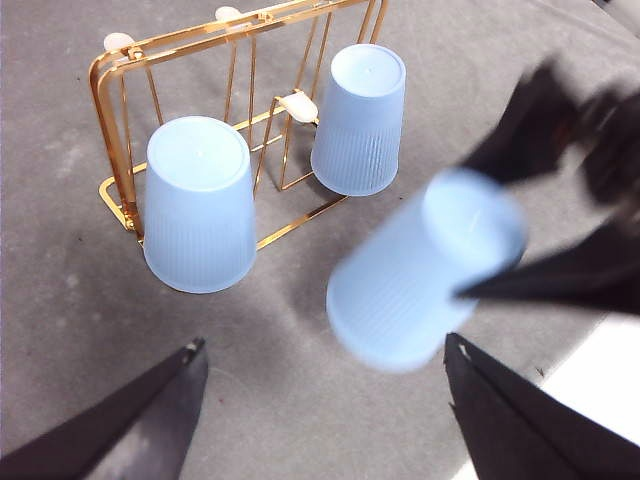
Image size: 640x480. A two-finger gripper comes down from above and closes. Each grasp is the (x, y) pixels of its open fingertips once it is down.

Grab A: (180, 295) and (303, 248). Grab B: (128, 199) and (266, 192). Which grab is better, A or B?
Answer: B

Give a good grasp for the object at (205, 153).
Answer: [[128, 195], [267, 197]]

